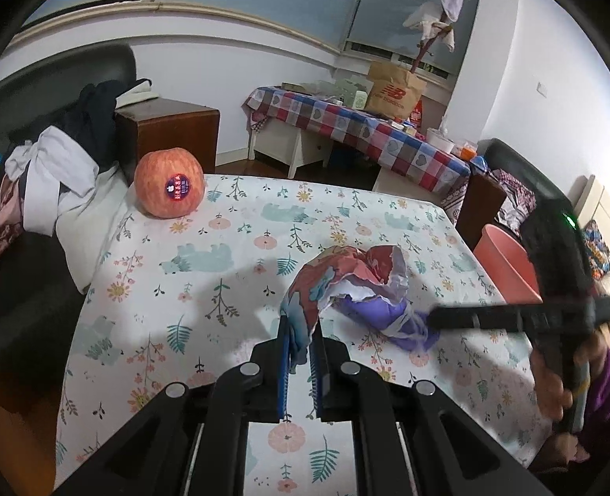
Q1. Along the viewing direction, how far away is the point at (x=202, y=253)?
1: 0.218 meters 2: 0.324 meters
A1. 1: 0.218 meters

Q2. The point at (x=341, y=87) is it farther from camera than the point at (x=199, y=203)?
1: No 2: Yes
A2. 2: Yes

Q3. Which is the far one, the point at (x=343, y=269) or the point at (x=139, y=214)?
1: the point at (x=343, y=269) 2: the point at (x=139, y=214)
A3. 2: the point at (x=139, y=214)

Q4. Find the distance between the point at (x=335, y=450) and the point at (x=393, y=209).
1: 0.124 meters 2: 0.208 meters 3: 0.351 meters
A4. 3: 0.351 meters

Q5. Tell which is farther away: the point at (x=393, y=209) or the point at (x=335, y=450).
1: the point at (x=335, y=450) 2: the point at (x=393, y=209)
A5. 2: the point at (x=393, y=209)

